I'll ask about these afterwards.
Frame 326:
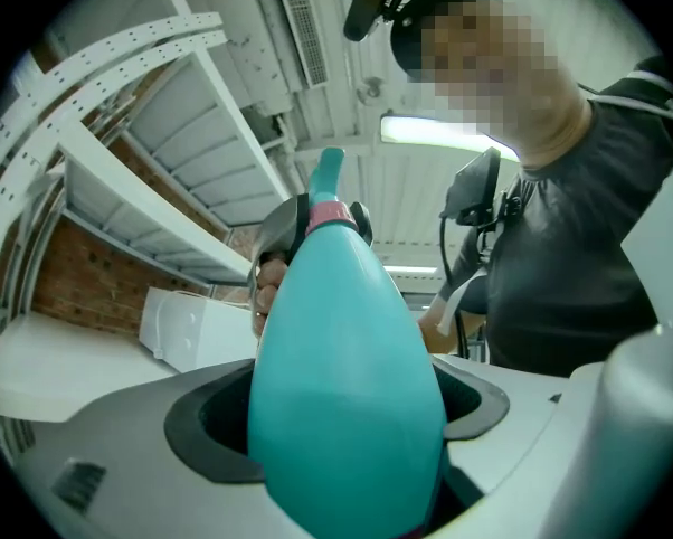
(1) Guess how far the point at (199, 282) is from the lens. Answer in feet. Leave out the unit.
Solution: 3.0
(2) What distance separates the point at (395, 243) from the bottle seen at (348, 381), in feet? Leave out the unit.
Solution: 10.6
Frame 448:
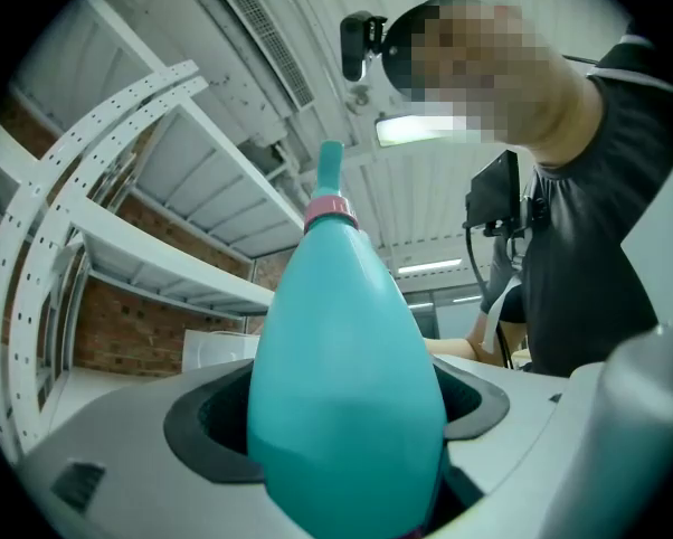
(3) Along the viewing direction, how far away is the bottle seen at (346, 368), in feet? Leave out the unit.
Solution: 0.2
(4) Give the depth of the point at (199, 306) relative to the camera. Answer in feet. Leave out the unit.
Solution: 2.7
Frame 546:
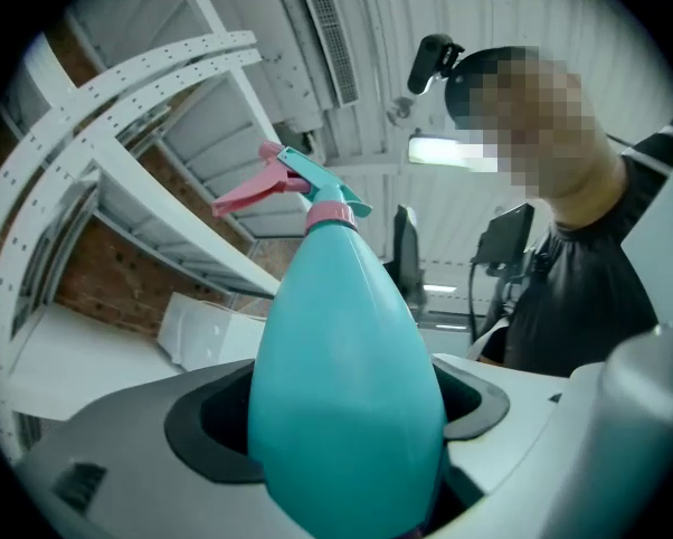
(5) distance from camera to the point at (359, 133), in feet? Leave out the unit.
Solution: 4.3
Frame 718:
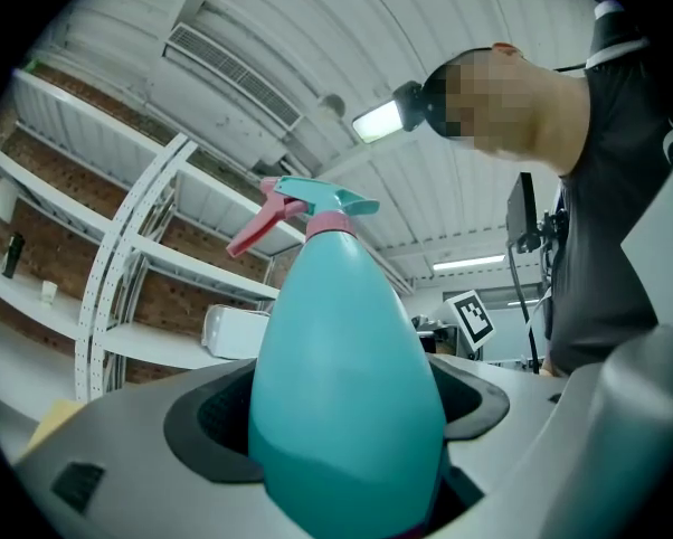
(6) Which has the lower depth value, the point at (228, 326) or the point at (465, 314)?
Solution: point at (465, 314)
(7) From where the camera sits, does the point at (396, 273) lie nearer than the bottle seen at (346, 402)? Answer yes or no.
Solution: no
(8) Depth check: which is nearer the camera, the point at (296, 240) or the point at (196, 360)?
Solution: point at (196, 360)
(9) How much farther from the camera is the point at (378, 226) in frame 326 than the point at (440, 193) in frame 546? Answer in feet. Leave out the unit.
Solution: 3.3
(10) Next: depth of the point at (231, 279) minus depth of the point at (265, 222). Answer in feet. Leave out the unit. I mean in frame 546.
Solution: -0.8
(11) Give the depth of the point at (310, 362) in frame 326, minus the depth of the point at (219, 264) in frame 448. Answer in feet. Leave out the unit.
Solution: -3.3
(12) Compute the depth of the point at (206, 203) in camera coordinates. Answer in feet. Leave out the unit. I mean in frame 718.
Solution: 3.0
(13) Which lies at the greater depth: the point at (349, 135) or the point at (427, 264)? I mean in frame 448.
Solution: point at (427, 264)
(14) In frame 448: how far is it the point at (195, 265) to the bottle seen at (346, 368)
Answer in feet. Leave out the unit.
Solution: 1.5
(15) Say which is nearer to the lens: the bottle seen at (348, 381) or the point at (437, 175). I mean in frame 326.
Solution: bottle seen at (348, 381)
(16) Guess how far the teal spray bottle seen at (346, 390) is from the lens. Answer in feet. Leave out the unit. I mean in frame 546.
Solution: 0.2
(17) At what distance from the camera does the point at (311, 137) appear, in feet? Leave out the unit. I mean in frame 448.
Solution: 4.4
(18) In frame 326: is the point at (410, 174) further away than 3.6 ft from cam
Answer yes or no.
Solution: yes
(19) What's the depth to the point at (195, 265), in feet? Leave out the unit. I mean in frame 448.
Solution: 1.1
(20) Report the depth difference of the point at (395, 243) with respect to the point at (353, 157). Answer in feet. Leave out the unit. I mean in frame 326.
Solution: 4.7
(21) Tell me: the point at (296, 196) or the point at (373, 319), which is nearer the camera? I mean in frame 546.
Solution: point at (373, 319)
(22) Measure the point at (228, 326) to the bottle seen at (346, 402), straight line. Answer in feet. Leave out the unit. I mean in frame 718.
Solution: 3.0
